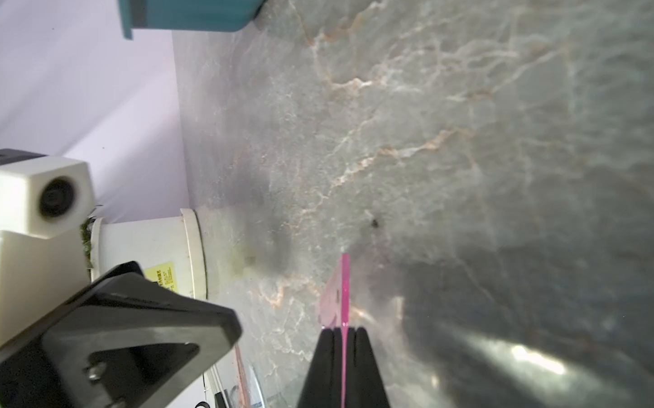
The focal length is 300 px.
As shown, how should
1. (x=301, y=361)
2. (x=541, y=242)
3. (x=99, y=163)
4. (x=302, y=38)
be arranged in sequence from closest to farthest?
(x=541, y=242), (x=302, y=38), (x=301, y=361), (x=99, y=163)

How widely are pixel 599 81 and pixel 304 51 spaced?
0.11 metres

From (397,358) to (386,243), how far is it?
0.122 ft

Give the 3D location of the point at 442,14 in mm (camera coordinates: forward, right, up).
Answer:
(71, 29, 44)

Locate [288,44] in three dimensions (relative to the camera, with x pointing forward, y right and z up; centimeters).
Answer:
(14.5, -1.9, 7.4)

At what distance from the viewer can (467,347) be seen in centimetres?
8.2

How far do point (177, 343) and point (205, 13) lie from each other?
157 millimetres

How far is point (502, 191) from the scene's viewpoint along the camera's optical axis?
6.7cm

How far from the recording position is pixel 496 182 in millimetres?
67

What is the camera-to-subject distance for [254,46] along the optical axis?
185 millimetres

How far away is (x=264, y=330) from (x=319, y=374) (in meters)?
0.18

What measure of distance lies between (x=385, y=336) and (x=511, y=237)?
0.203ft

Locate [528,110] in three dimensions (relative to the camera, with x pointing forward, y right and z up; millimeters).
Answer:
(59, 41, 18)

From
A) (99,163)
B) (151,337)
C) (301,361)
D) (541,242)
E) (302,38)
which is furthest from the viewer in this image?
(99,163)

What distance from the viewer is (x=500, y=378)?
0.247 ft

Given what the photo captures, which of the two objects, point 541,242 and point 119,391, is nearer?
point 541,242

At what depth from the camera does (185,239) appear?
1.721 feet

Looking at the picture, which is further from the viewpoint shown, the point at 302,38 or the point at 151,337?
the point at 151,337

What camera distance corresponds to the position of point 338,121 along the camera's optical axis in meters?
0.12

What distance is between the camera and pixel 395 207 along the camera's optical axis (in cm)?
9.7

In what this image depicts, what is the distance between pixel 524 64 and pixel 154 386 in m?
0.20

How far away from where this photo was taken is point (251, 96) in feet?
0.66

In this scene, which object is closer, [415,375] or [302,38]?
[415,375]
